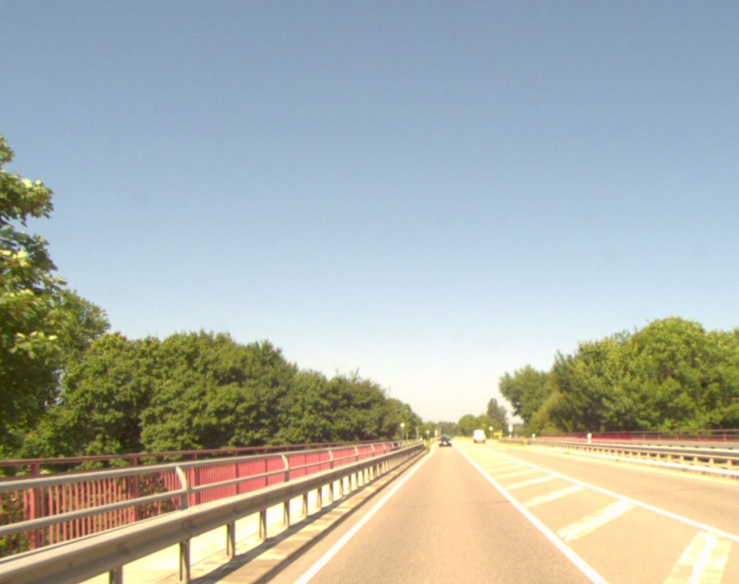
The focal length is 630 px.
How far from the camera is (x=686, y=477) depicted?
59.8ft

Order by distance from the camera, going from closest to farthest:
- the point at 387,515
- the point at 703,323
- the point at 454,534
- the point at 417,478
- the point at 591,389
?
the point at 454,534, the point at 387,515, the point at 417,478, the point at 591,389, the point at 703,323

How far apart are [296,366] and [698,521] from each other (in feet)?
160

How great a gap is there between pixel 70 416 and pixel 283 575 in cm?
4487

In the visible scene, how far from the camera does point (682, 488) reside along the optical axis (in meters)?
15.0

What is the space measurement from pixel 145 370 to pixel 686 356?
2070 inches

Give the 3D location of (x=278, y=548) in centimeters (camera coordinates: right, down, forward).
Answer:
(-132, 365, 874)

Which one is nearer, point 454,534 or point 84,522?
point 84,522

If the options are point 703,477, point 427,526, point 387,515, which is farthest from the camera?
point 703,477

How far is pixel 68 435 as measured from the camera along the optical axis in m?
45.7

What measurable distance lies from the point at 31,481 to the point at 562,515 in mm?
8865

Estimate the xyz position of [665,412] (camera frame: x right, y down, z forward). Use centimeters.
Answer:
(2764, 1074, 5516)

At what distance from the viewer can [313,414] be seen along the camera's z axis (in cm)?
4974

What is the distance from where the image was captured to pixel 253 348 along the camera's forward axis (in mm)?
55430

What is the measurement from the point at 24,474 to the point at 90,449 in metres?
42.9

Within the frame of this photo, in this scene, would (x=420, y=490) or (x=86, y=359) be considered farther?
(x=86, y=359)

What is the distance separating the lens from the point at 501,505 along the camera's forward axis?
43.9 ft

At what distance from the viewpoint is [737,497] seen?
12689 mm

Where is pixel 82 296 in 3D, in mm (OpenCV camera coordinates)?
(-21829, 795, 53095)

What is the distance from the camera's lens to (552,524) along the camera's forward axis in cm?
1040

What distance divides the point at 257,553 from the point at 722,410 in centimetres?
5791

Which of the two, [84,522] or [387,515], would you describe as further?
[387,515]

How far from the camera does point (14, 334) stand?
8909 mm
